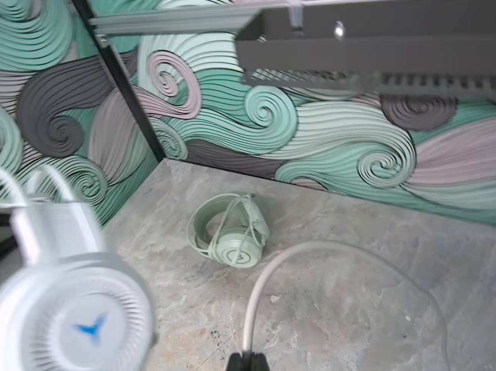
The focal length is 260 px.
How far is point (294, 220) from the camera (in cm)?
66.1
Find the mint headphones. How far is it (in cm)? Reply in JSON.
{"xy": [234, 247], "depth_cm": 53.7}
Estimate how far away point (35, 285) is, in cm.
13.8
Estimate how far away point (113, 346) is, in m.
0.151
